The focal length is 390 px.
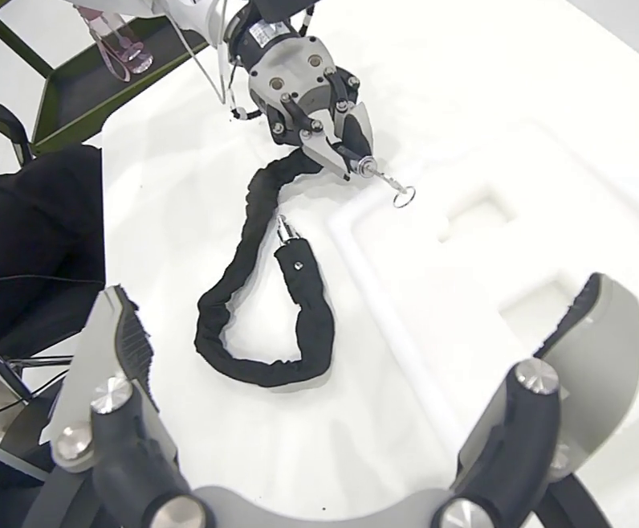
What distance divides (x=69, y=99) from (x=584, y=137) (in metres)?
1.328

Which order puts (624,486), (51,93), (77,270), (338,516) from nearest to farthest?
1. (624,486)
2. (338,516)
3. (77,270)
4. (51,93)

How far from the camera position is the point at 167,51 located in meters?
1.048

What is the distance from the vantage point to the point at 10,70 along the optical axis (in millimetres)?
2483

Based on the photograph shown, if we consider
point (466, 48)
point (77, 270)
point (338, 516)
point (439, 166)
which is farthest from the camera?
point (77, 270)

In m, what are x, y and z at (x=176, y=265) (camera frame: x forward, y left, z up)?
(0.443, 0.166, -0.003)

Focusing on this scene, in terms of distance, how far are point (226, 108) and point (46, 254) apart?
1.243 feet

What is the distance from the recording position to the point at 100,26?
3.173 ft

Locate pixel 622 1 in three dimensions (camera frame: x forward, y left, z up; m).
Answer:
(1.012, -0.885, 0.772)

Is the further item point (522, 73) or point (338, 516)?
point (522, 73)

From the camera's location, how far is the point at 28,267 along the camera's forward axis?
617mm

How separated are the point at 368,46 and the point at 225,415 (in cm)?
43.6

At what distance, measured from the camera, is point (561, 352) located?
0.078m

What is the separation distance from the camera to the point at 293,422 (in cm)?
31.6

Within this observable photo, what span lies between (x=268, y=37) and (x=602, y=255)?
30.9 centimetres

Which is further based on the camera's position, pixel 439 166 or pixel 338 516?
pixel 439 166

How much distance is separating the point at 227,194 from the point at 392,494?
34.9cm

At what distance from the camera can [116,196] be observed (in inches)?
21.47

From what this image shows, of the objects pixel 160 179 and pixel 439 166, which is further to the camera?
pixel 160 179

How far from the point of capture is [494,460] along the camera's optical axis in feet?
0.218

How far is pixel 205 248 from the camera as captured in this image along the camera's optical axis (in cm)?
43.5

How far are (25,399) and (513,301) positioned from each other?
965mm

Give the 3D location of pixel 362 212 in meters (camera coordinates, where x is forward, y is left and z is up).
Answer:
(0.318, -0.033, 0.042)
